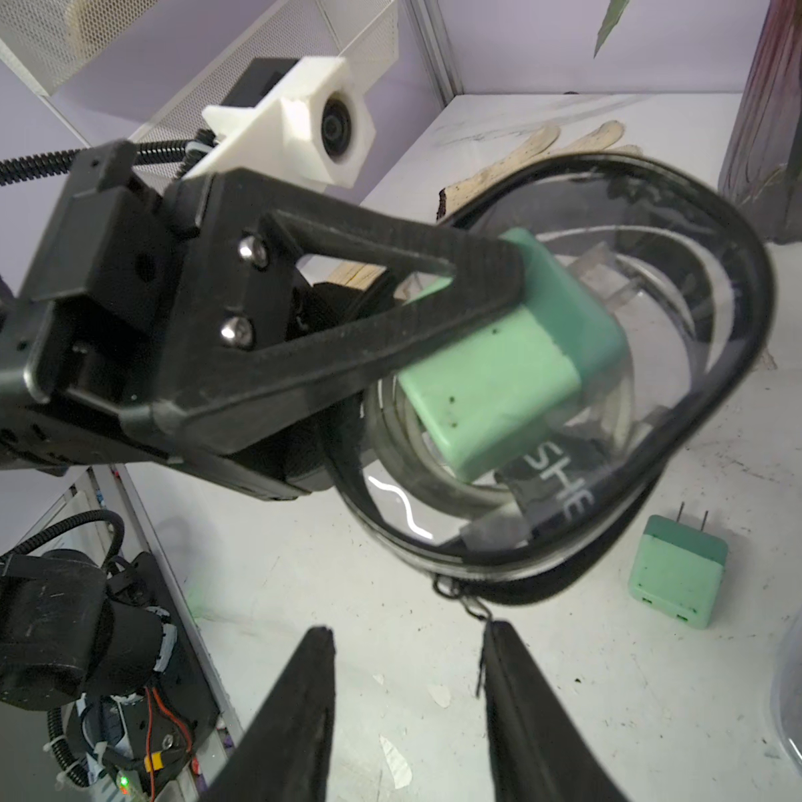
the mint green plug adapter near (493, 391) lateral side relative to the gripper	Right
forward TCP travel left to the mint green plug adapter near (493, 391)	0.9 inches
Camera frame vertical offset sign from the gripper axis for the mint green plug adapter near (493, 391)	Up
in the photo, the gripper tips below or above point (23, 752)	Above
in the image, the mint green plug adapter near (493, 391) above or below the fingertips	Above
